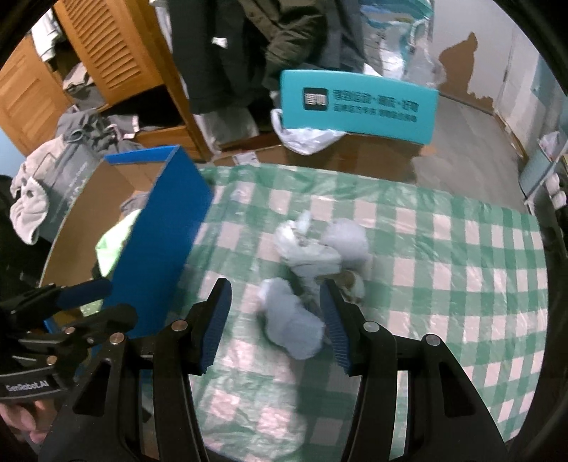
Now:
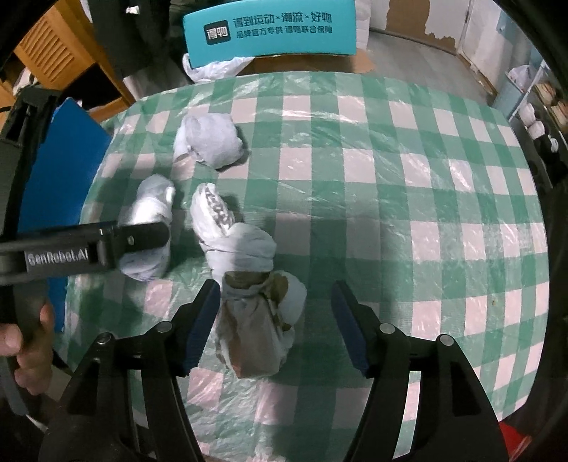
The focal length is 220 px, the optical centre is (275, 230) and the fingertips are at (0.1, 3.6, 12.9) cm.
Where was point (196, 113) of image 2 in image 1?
[321, 207]
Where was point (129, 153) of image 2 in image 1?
[250, 227]
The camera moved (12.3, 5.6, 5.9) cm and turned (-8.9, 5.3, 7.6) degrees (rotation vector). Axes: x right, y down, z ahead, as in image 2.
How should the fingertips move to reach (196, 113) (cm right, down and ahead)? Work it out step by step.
Match in image 1: (321, 207)
Lens distortion: too large to triangulate
Estimated depth: about 22.6 cm
Right of the camera: about -9.4 cm
Down from the camera: about -14.0 cm
Offset = (right, down, depth) - fingertips = (-9.4, -14.0, 22.6) - (0.1, 3.6, 12.9) = (-9.5, -17.6, 9.7) cm
If I closed now, would that point be between the fingertips? no
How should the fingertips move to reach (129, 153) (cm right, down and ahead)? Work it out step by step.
Match in image 1: (250, 227)
Lens distortion: too large to triangulate
Estimated depth: about 22.1 cm
Right of the camera: about -18.4 cm
Down from the camera: about -9.7 cm
Offset = (right, down, depth) - fingertips = (-18.4, -9.7, 22.1) - (0.1, 3.6, 12.9) = (-18.5, -13.3, 9.2) cm
If I closed now, would that point be between the fingertips? no
